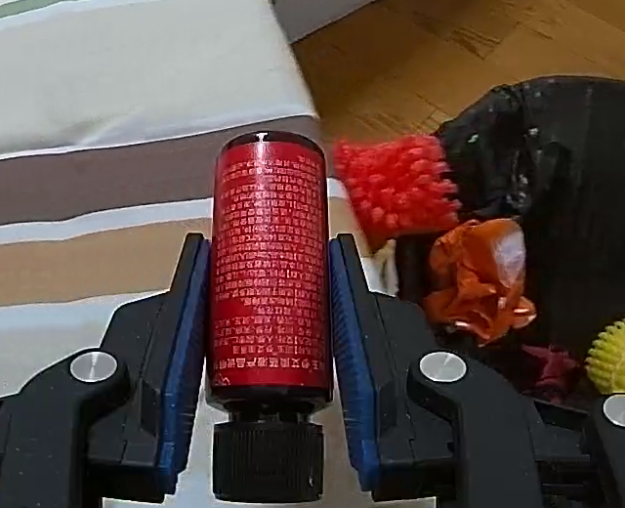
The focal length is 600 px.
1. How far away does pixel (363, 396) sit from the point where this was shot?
8.2 centimetres
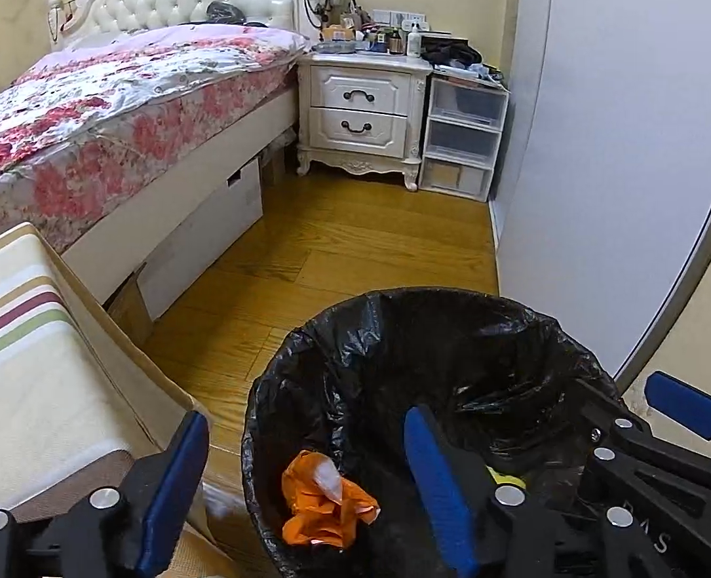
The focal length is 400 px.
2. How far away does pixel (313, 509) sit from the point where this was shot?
17.1 centimetres
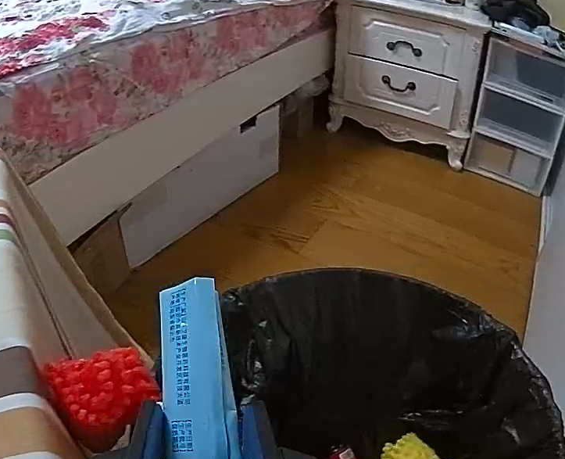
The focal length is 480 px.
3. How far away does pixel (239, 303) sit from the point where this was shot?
33.1 centimetres
